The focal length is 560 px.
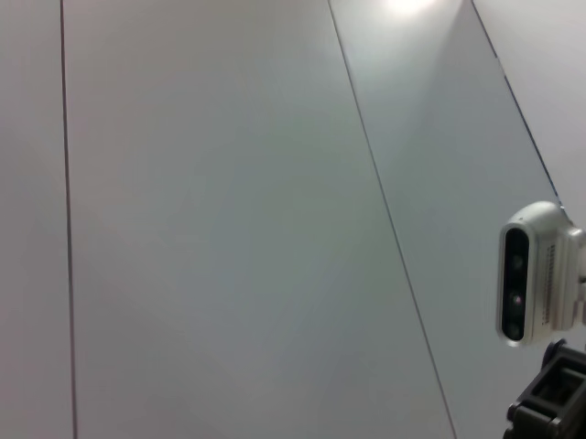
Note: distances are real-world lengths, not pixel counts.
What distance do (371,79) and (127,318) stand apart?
1.630 feet

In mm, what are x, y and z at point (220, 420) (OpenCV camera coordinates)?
(-61, 180, 510)

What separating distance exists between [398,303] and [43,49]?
47.6cm

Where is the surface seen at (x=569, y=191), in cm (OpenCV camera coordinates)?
(47.2, -5.1, 94.3)

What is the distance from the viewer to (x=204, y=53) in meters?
0.664

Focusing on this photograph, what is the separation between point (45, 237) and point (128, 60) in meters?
0.223

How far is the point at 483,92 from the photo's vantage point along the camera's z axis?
0.944m

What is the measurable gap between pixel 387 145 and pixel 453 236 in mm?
154

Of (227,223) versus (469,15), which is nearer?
(227,223)

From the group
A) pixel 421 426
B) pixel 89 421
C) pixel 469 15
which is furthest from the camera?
pixel 469 15

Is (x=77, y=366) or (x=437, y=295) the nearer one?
(x=77, y=366)

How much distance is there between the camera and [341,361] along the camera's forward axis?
599 millimetres

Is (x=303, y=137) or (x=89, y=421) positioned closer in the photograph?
(x=89, y=421)

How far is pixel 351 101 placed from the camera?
76.4 cm

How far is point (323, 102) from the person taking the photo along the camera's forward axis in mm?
735

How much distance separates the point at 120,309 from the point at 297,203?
0.785 feet

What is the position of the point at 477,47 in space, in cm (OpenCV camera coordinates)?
(33.5, -30.8, 98.9)

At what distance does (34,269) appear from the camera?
48.0cm

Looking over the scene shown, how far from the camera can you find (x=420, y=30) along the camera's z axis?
918 millimetres

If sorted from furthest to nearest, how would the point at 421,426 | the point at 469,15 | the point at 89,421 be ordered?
1. the point at 469,15
2. the point at 421,426
3. the point at 89,421

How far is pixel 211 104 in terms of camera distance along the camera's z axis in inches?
25.19

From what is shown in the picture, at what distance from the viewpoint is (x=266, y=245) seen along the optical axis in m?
0.605

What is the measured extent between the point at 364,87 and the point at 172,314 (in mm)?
442
